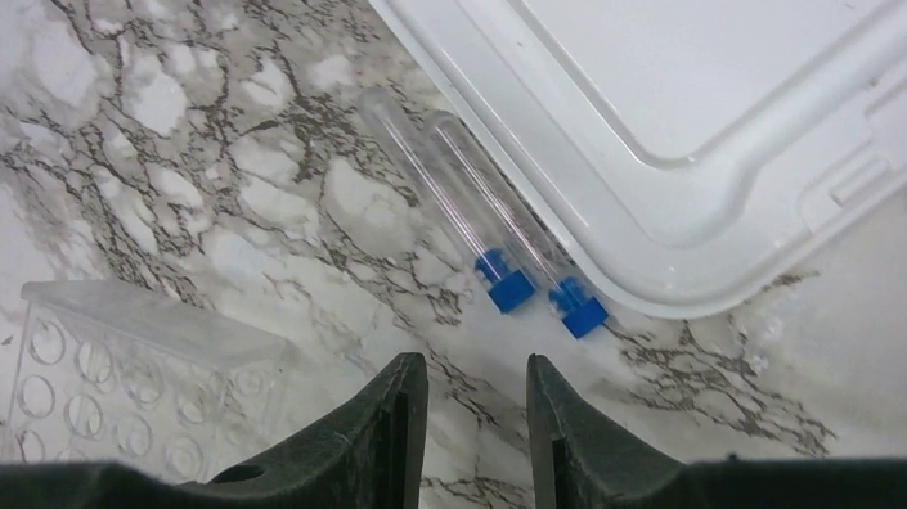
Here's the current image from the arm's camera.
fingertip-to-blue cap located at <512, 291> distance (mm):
33
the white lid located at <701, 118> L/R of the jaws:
right
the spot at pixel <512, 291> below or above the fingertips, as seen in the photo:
above
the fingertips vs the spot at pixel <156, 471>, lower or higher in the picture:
higher
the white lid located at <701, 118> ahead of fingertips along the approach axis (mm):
56
